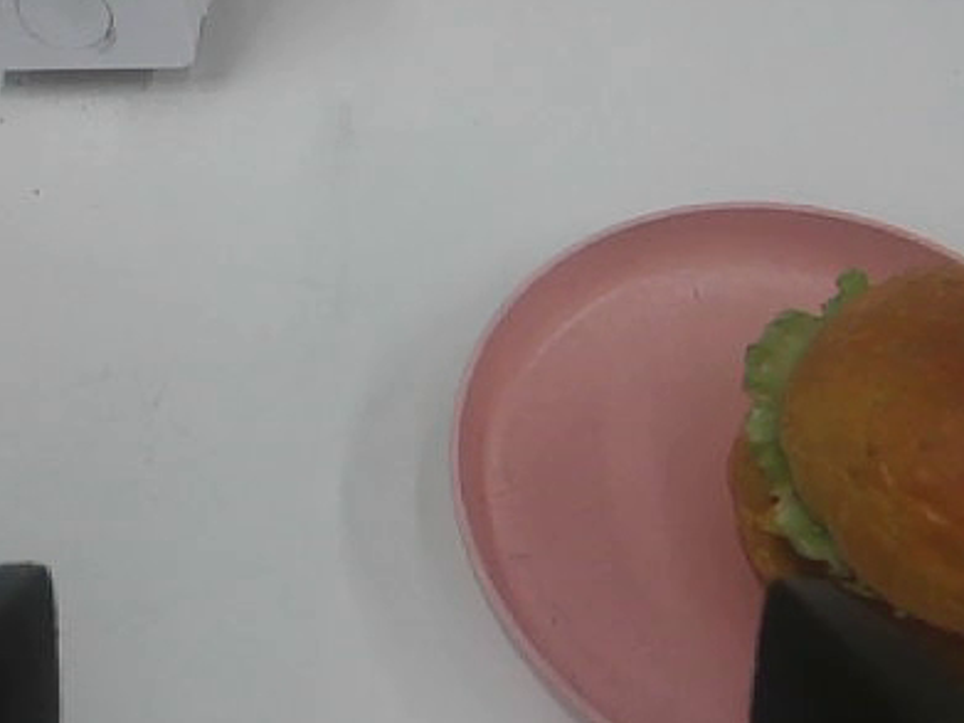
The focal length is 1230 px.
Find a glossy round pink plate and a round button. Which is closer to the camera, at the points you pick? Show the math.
Glossy round pink plate: at (602, 388), depth ≈ 41.8 cm
Round button: at (65, 13), depth ≈ 47.5 cm
Compare the depths: 41.8 < 47.5
Closer to the camera: glossy round pink plate
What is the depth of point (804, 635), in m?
0.107
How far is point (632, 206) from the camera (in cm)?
47.1
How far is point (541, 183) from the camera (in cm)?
47.9
